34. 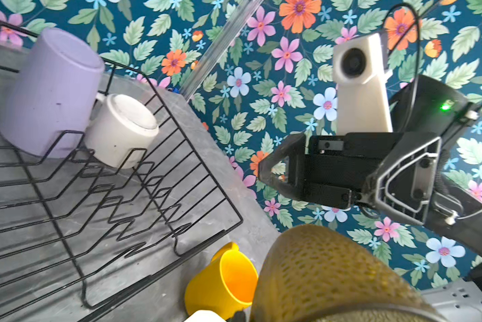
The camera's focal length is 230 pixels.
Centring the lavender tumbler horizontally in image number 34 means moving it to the right.
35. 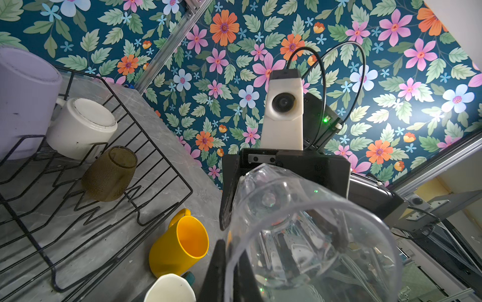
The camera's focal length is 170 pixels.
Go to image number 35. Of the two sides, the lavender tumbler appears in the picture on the left.
